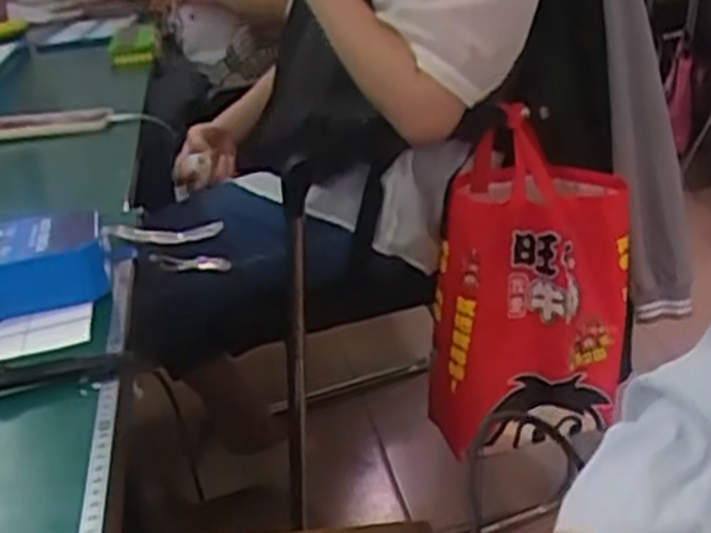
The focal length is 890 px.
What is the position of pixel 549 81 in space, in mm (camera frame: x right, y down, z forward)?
(244, -234, 1116)

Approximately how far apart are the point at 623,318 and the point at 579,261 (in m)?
0.123

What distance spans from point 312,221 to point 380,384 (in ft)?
2.673

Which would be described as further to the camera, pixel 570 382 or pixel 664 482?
pixel 570 382

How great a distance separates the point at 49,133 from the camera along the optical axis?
1.287m

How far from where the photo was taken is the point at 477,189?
46.90 inches

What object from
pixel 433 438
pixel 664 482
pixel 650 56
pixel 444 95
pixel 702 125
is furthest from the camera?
pixel 702 125

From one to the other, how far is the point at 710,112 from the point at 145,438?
1.787 m

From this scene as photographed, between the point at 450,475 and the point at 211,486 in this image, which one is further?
the point at 450,475

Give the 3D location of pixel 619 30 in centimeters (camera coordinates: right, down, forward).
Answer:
(33.6, -30.1, 112.3)

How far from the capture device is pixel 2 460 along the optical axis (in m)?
0.487

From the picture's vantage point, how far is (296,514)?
1666 mm

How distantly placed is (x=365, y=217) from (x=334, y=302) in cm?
11.7

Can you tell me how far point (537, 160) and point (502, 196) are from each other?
0.078 m

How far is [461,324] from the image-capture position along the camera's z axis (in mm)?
1151

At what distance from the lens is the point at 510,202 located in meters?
1.129

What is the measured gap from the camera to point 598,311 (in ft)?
3.892

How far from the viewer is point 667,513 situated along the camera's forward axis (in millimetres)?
310

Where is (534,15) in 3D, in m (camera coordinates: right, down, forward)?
(0.219, -0.308, 1.084)

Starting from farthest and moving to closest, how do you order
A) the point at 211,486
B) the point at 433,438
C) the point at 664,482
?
the point at 433,438, the point at 211,486, the point at 664,482

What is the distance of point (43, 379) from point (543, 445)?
0.845 meters

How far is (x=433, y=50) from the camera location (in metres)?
1.000
